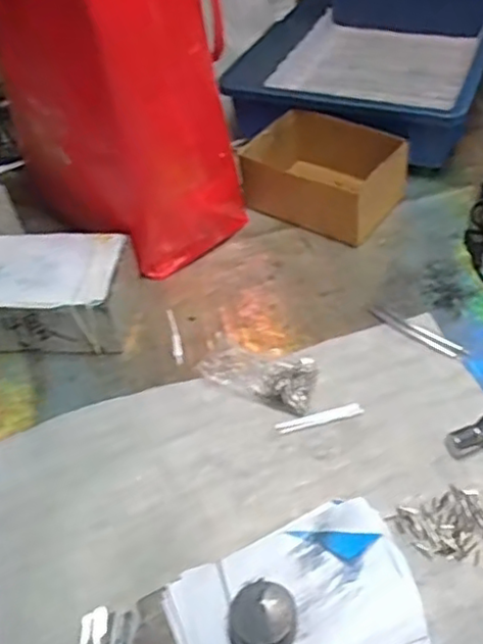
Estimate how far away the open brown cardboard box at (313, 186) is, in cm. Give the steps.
Endpoints: (240, 148), (398, 204)
Actual span: about 18.6 cm
Apparent span = sqrt((398 - 240)^2 + (204 - 148)^2) = 168 px
Focal length: about 660 px
Distance from the camera = focal length * actual span / apparent span = 660 * 18.6 / 168 = 73.1 cm
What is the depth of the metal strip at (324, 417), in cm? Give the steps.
Endpoints: (276, 430), (362, 408)
Actual span: about 7.4 cm
Apparent span = sqrt((362 - 276)^2 + (430 - 408)^2) = 89 px
Distance from the camera = focal length * actual span / apparent span = 660 * 7.4 / 89 = 54.9 cm
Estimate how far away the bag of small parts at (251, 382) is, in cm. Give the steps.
Endpoints: (201, 363), (312, 395)
Actual span: about 9.9 cm
Apparent span = sqrt((312 - 201)^2 + (395 - 363)^2) = 116 px
Distance from the camera = focal length * actual span / apparent span = 660 * 9.9 / 116 = 56.3 cm
